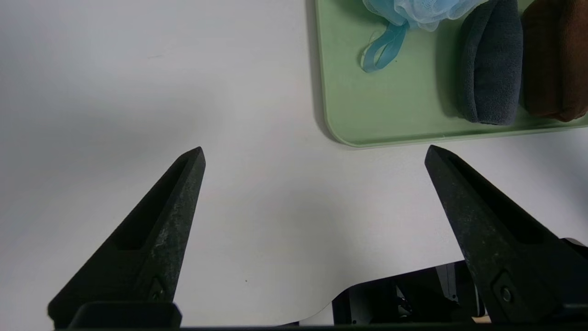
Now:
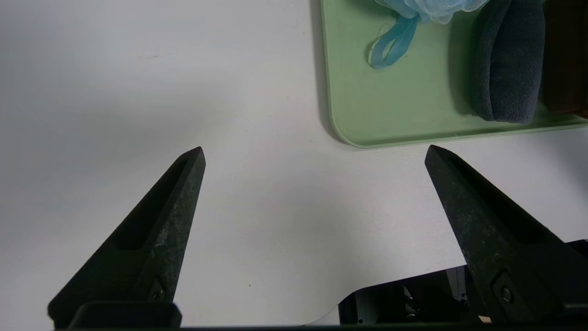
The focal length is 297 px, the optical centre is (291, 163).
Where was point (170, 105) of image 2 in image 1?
[171, 104]
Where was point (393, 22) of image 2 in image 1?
[384, 29]
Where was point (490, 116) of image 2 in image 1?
[475, 118]
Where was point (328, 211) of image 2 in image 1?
[323, 209]
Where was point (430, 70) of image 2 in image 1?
[419, 74]
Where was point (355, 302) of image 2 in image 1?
[348, 301]
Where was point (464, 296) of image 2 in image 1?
[454, 297]
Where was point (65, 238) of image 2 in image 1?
[63, 234]
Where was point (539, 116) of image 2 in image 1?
[521, 119]
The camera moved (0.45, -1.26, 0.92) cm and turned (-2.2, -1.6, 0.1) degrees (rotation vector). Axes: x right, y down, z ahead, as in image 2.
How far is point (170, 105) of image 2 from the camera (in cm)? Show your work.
Same point in image 1: (171, 104)
Lens distortion: small
Without the rotation = (171, 104) rotated by (2.2, 1.6, -0.1) degrees = (179, 93)
Parallax in y = 93 − 105 = -12 px
Pixels from centre = 93 − 163 = -70 px
Depth = (focal length × move down − pixels from centre × move ahead) / parallax = (297 × (-1.26) − (-70) × 0.92) / (-12) = (-374.22 − (-64.4)) / (-12) = -309.82 / (-12) = 25.8 cm
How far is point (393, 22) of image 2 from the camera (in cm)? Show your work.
Same point in image 1: (384, 29)
Lens distortion: small
Without the rotation = (384, 29) rotated by (2.2, 1.6, -0.1) degrees = (395, 14)
Parallax in y = 14 − 22 = -8 px, too small to triangulate
Depth ≈ 28.6 cm
